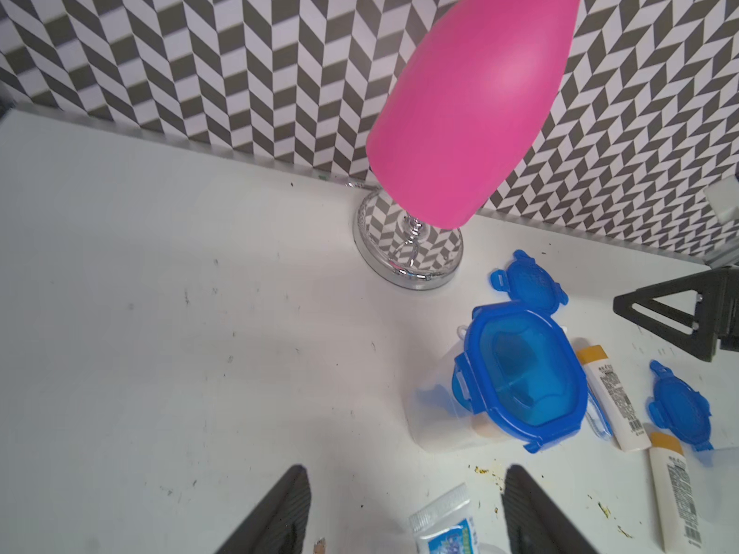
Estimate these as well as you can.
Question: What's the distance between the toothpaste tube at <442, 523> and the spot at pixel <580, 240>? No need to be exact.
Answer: Roughly 47 centimeters.

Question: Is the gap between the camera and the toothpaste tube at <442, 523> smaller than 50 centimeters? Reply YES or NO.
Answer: YES.

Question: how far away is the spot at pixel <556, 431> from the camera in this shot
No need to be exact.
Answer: Roughly 17 centimeters.

